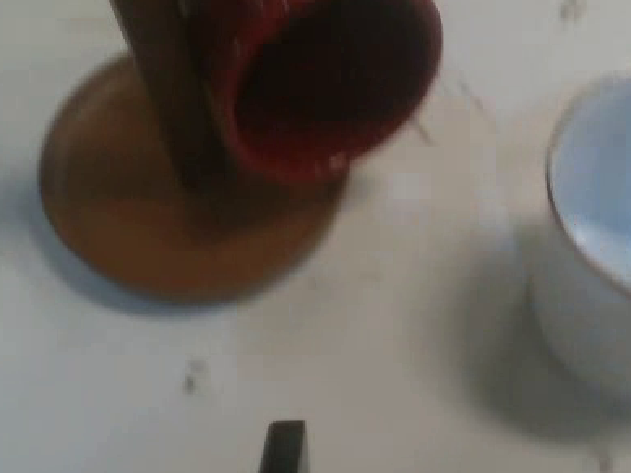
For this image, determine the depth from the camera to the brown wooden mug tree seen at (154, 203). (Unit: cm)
45.7 cm.
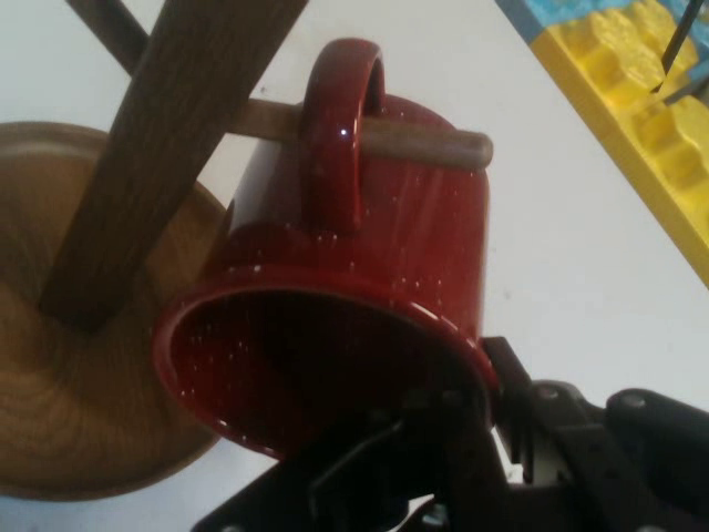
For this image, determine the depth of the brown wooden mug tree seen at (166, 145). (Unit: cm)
16.3 cm.
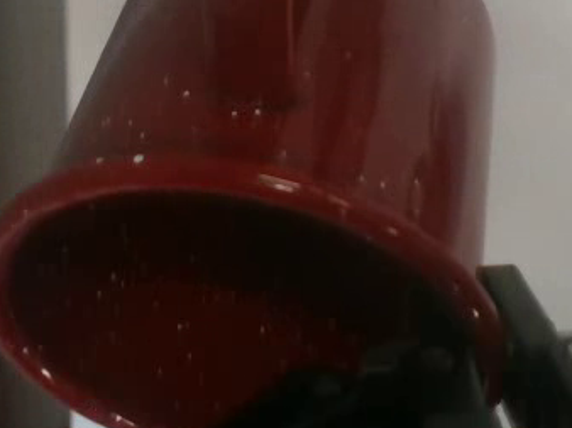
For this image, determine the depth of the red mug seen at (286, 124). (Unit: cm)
14.3 cm.
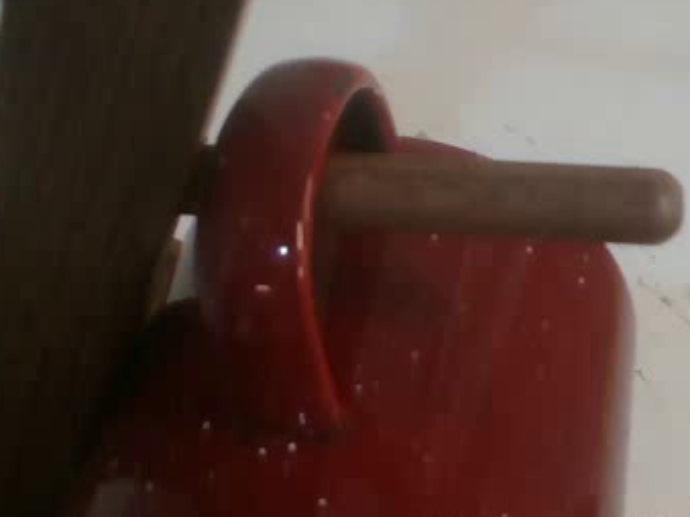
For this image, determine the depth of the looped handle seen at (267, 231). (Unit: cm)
14.9 cm.
